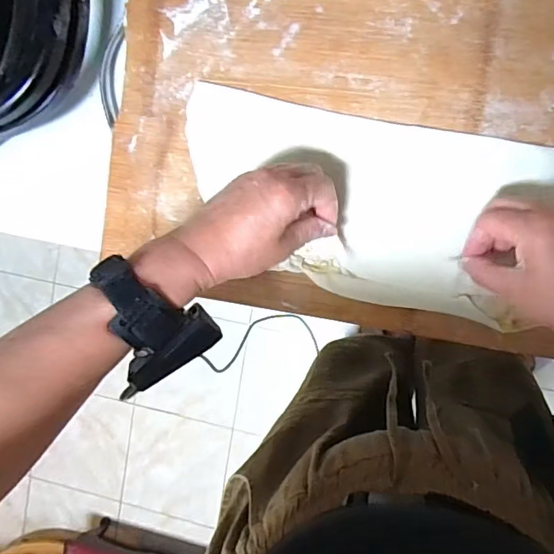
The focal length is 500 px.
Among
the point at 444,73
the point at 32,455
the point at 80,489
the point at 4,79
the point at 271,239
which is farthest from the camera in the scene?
the point at 80,489

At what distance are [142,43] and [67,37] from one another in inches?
2.55

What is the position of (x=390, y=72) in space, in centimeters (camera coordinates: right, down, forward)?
(10.0, -17.9, 41.5)

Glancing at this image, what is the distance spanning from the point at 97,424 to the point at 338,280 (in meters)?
1.325

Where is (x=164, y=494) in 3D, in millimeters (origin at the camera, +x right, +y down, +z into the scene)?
(-310, 608, 1487)

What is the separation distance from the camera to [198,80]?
460 mm

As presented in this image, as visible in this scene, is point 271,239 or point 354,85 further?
point 354,85

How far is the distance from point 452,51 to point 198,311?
0.987 feet

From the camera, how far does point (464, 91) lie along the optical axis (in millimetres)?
400

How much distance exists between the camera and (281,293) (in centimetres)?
46.4

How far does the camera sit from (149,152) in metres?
0.483

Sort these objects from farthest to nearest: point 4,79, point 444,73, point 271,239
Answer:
1. point 4,79
2. point 444,73
3. point 271,239

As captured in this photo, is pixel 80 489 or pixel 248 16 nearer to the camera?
pixel 248 16

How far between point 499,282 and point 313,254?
16.5cm

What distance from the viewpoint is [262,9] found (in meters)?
0.434

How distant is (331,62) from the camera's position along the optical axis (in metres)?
0.427

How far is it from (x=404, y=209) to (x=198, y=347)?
0.209 metres

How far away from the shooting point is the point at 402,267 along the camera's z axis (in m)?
0.433

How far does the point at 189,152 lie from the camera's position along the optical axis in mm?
470

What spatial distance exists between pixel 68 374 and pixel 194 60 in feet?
0.991

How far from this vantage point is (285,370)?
1397 millimetres

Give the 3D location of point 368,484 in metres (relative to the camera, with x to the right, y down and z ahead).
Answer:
(0.067, 0.148, 0.366)

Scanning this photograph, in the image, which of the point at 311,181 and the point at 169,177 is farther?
the point at 169,177
